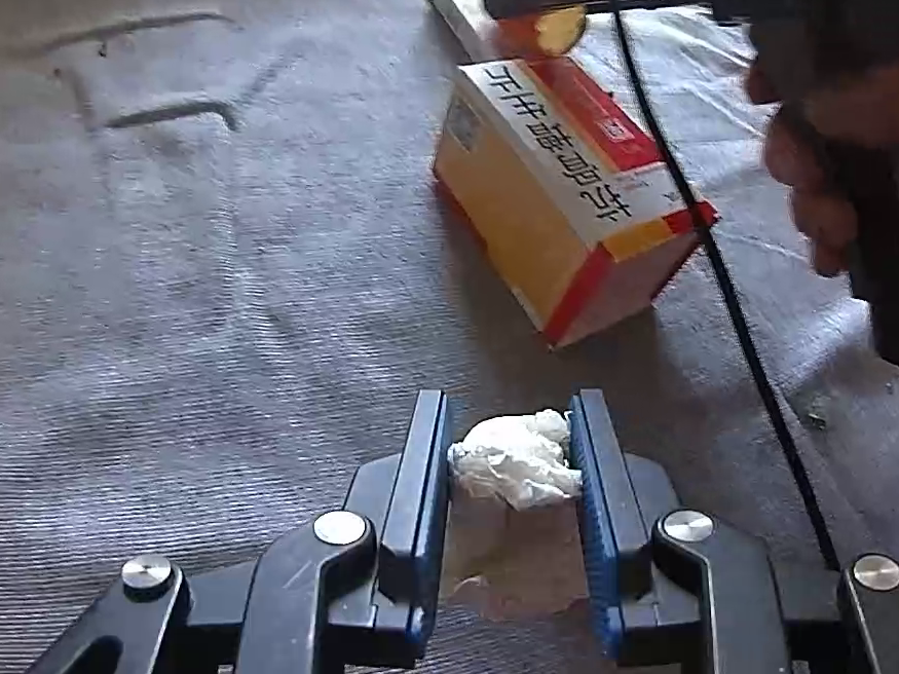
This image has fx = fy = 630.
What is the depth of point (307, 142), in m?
0.22
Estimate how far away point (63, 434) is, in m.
0.13
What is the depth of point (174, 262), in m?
0.18
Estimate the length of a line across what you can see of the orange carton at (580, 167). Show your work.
Real size ≈ 6.3 cm
Edge pixels: (480, 238), (638, 127)
Apparent size = √((638 - 480)² + (238 - 127)²) = 193 px
